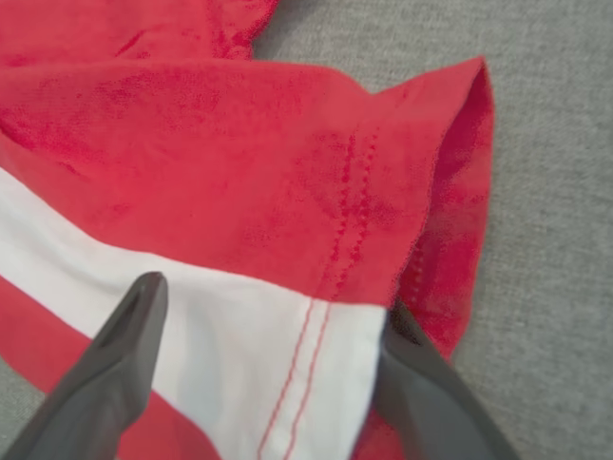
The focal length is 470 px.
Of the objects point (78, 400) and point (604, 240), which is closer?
point (78, 400)

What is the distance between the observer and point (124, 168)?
0.479ft

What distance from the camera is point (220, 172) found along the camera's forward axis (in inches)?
5.23

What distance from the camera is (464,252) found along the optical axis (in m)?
0.11

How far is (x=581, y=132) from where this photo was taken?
111 mm

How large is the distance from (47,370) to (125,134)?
7.8 centimetres

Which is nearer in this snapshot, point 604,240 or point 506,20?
point 604,240

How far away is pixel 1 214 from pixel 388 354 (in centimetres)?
13.7

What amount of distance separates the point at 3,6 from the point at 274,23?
0.14 m

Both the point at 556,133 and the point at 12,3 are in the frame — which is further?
the point at 12,3

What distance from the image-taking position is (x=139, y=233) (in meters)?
0.13

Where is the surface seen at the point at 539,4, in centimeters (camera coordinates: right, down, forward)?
(5.7, -5.6, 12.5)

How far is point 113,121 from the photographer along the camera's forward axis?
14.6 cm

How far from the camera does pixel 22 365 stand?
0.14 meters

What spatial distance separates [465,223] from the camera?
0.353 ft

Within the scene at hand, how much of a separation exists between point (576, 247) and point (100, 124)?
0.444ft

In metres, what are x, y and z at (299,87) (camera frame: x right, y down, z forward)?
(-0.002, -0.038, 0.127)

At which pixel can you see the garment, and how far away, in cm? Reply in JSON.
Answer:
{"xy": [223, 192], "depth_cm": 12.8}
